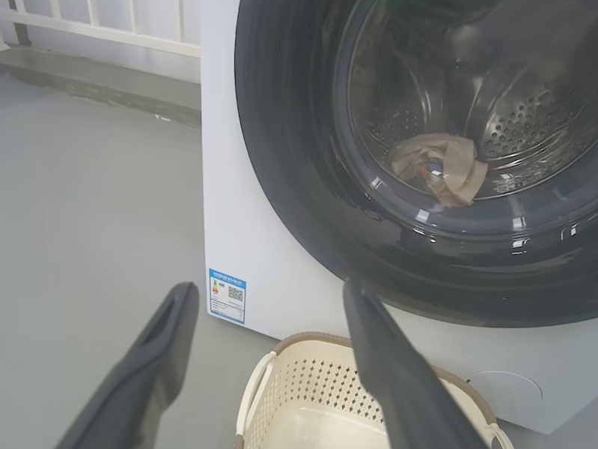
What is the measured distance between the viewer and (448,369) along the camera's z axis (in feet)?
1.75

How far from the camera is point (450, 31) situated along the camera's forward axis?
367 mm

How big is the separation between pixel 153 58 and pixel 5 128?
54.3 cm

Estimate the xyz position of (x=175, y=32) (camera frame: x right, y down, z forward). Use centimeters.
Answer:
(-40.2, -62.6, 116.2)

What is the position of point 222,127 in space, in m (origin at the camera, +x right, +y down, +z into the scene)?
(-0.088, -0.112, 0.417)

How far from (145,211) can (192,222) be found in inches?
4.91

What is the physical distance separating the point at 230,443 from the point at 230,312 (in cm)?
19.6

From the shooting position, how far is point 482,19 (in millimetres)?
350

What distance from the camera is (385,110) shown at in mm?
433

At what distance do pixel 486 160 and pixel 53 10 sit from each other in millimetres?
1485

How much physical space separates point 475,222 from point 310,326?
0.950ft

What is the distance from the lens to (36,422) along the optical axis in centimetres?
47.5

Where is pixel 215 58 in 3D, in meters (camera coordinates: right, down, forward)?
(-0.086, -0.172, 0.373)

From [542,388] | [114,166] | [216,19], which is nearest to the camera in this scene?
[216,19]

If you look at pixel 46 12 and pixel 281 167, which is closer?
pixel 281 167

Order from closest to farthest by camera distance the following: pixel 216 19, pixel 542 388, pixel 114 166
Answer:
pixel 216 19
pixel 542 388
pixel 114 166

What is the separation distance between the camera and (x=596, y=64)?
334 millimetres

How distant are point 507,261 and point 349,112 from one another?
22.4 cm

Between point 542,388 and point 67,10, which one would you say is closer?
point 542,388

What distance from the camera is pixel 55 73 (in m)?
1.26

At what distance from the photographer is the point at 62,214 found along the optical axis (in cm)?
82.3

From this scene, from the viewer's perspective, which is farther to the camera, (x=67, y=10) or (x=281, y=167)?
(x=67, y=10)

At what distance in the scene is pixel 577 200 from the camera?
1.223 feet
